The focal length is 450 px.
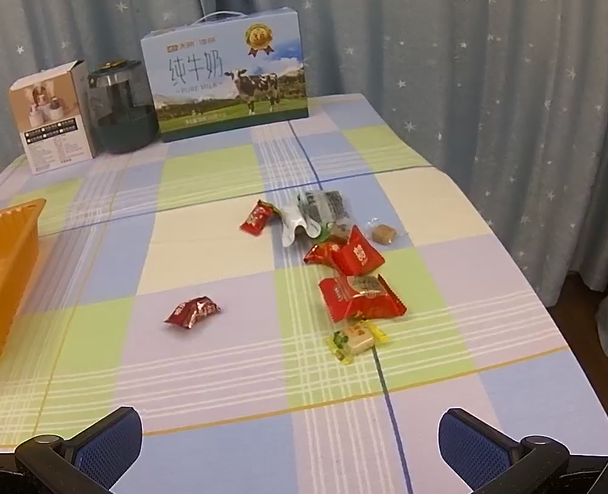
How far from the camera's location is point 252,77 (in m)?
0.78

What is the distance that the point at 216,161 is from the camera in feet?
2.32

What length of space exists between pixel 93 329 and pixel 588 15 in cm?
127.1

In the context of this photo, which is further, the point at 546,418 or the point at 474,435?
the point at 546,418

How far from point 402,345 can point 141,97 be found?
2.191 feet

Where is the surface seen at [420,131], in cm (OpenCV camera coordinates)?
(28.9, -29.2, 109.7)

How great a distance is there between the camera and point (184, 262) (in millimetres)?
496

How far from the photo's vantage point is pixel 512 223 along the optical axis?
1342mm

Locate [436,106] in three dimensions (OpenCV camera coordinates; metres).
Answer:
(0.323, -0.349, 1.057)

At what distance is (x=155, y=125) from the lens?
0.81 meters

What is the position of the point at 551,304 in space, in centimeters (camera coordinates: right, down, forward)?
(84.7, 17.6, 139.5)

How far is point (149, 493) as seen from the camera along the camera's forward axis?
0.895ft

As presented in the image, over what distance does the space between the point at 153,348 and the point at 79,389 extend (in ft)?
0.26

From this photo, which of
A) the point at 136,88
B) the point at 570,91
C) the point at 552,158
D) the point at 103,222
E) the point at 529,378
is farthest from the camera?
the point at 552,158

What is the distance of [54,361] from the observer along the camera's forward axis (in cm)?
38.3

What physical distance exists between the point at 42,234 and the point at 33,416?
1.118 feet

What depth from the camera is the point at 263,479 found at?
11.00 inches

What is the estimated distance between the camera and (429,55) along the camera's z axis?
98.5 cm

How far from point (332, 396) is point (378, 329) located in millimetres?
76

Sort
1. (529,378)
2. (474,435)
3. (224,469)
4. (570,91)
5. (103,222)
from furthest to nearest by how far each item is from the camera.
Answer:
(570,91), (103,222), (529,378), (224,469), (474,435)

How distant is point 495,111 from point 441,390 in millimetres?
1055

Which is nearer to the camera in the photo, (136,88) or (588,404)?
(588,404)

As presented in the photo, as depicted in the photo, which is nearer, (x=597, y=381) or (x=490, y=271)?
(x=490, y=271)
